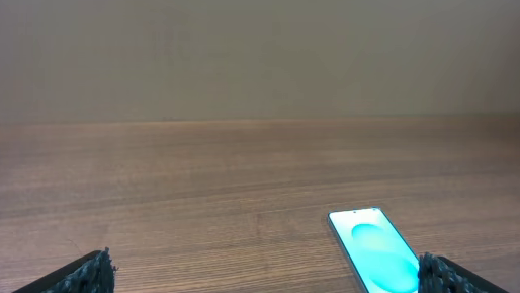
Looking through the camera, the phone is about 32.8 cm away.
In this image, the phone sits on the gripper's right.
